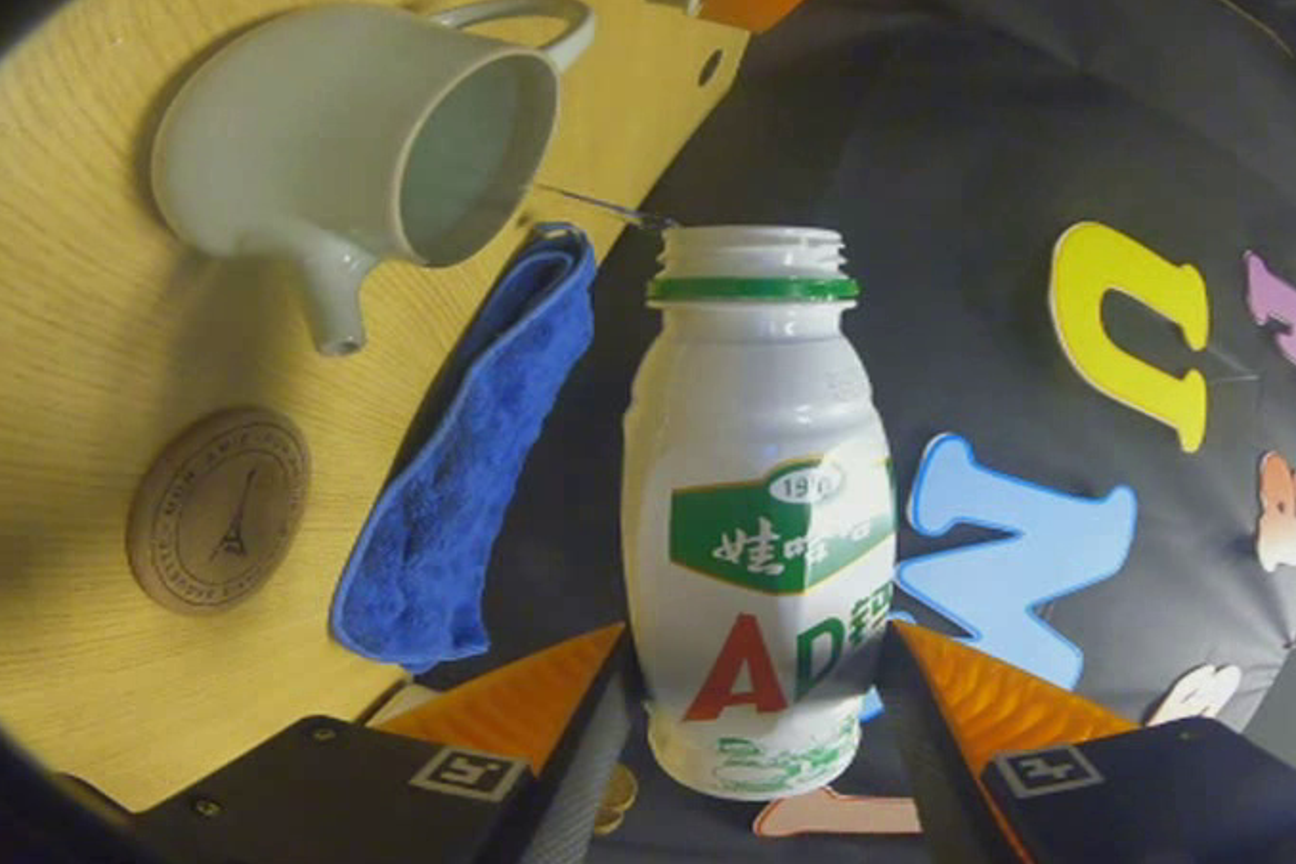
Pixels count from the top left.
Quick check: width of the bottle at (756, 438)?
5 centimetres
